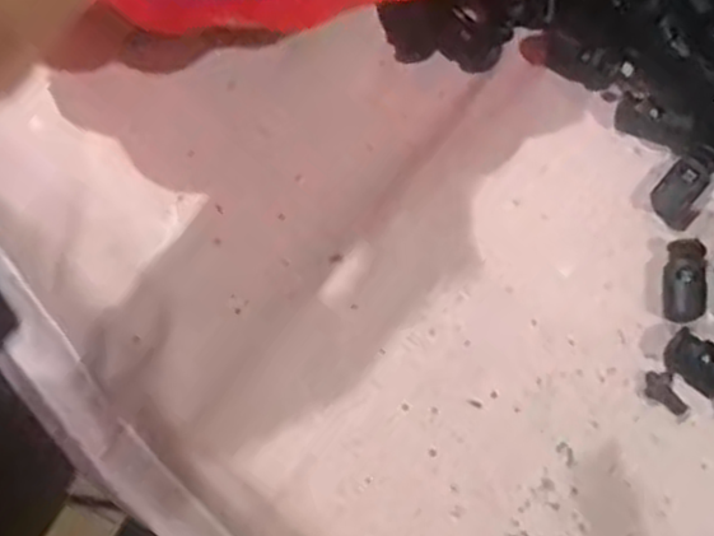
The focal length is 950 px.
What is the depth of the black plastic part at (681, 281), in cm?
32.3
